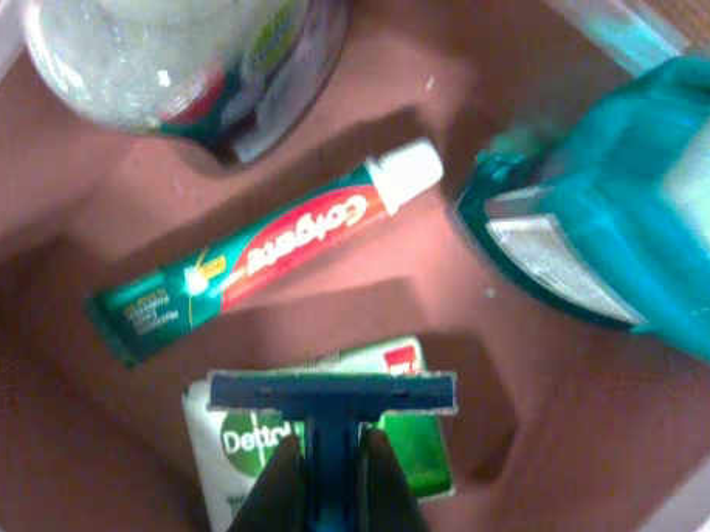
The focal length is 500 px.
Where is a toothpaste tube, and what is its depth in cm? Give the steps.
Location: (146, 312)
Edge pixels: (102, 335), (443, 169)
Size in pixels = sqrt((443 - 102)^2 + (335 - 169)^2) = 379 px
Real size: about 14.5 cm
Depth = focal length * real size / size in pixels = 500 * 14.5 / 379 = 19.1 cm
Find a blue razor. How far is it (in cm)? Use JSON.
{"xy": [335, 400], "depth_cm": 8.5}
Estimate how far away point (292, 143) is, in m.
0.20
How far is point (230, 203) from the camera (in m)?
0.20
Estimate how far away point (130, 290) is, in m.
0.19
